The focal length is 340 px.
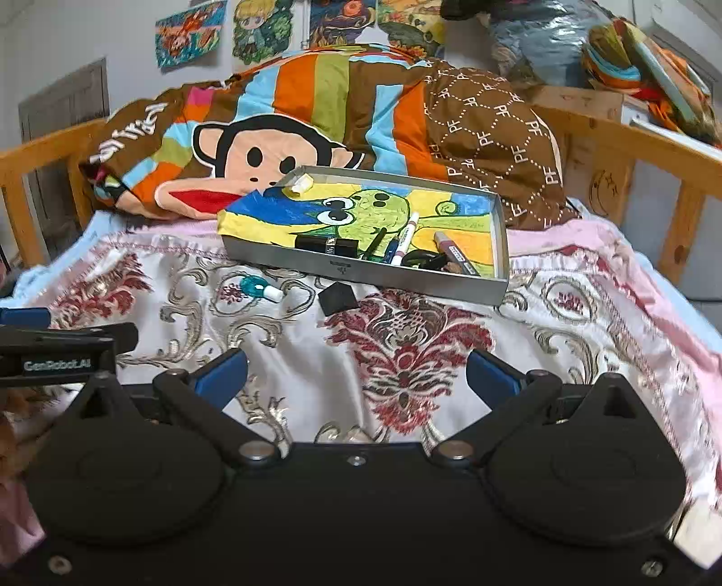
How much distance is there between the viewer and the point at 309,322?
0.328 m

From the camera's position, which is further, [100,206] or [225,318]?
[100,206]

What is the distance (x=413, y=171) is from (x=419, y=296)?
32.8 cm

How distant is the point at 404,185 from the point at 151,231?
459mm

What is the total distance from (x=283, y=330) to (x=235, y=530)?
0.938ft

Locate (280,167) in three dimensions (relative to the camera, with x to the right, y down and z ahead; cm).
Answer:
(-14.8, -21.7, 61.0)

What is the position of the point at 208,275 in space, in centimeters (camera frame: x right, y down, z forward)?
(-18.9, -0.9, 40.3)

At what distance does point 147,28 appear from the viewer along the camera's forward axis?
42.71 inches

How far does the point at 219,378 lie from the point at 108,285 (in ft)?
1.262

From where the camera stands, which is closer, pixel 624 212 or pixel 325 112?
pixel 624 212

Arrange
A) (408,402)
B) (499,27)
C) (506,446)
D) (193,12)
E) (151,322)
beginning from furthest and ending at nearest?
1. (193,12)
2. (499,27)
3. (151,322)
4. (408,402)
5. (506,446)

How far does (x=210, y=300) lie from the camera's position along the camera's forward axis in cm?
35.8

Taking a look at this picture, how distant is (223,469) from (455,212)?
0.523 metres

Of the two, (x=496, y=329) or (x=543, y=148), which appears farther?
(x=543, y=148)

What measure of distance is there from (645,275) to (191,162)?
77.8cm

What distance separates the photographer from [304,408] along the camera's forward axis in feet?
0.802

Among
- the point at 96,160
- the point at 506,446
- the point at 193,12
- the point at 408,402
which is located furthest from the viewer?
the point at 193,12

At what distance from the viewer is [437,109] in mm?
645

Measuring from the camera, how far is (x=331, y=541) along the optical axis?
0.124ft

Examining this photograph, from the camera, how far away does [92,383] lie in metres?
0.070

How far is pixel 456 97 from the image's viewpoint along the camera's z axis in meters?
0.634

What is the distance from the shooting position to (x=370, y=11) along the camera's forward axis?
1.027 metres

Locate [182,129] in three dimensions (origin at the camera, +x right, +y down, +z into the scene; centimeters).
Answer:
(-36.9, -32.3, 59.9)
